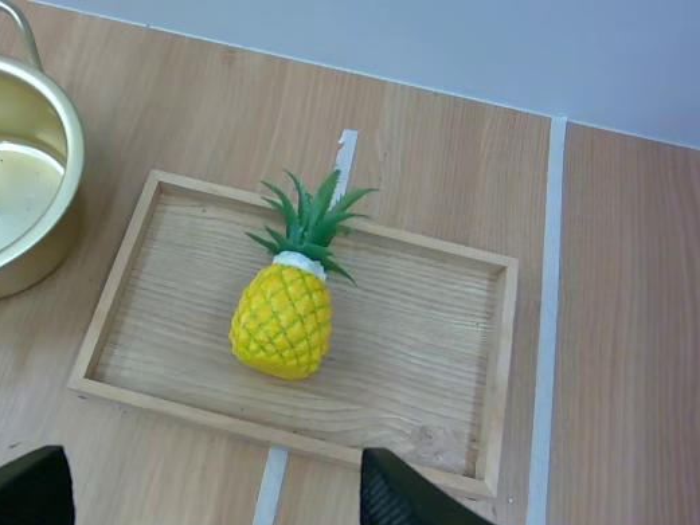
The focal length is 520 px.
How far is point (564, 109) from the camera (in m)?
0.410
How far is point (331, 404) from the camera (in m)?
0.329
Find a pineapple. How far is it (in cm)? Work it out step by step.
Position in the image: (281, 321)
Endpoints: (271, 373), (314, 195)
Span in pixels = √((314 - 271)² + (373 - 195)²) = 183 px
Actual span ≈ 11.0 cm
Depth = focal length · actual span / span in pixels = 520 · 11.0 / 183 = 31.3 cm
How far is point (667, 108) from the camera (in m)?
0.388
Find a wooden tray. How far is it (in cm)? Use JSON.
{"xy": [410, 382], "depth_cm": 33.6}
